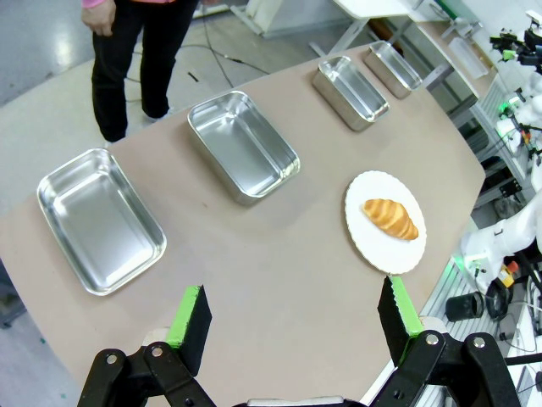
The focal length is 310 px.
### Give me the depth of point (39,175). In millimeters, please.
1150

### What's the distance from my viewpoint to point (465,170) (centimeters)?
84.4

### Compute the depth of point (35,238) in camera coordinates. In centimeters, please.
35.1

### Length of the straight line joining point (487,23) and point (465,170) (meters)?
2.403

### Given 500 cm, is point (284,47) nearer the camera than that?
yes

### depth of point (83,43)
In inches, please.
57.2

